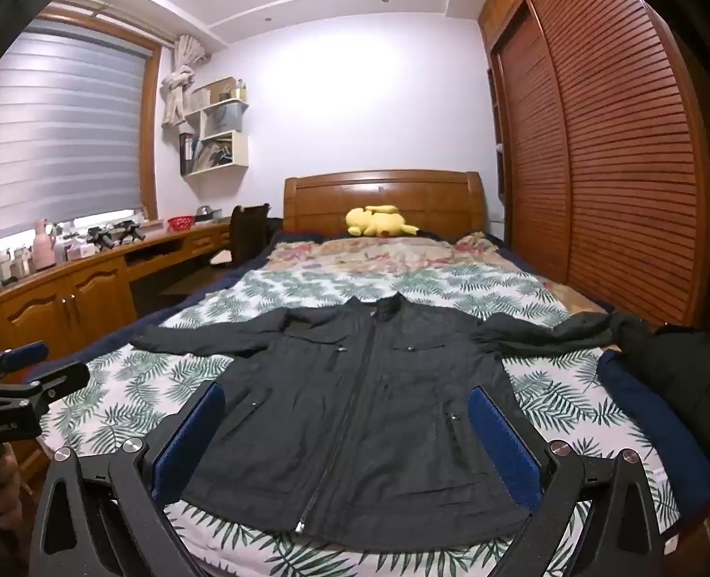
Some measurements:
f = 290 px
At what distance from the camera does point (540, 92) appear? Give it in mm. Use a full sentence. From the viewpoint of this photo, point (540, 92) is 927 mm away.
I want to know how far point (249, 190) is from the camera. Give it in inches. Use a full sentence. Point (249, 190) is at a depth of 86.7 in.
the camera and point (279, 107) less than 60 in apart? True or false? false
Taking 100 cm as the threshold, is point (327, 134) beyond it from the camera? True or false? true
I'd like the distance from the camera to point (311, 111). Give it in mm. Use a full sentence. Point (311, 111) is at a depth of 1961 mm.
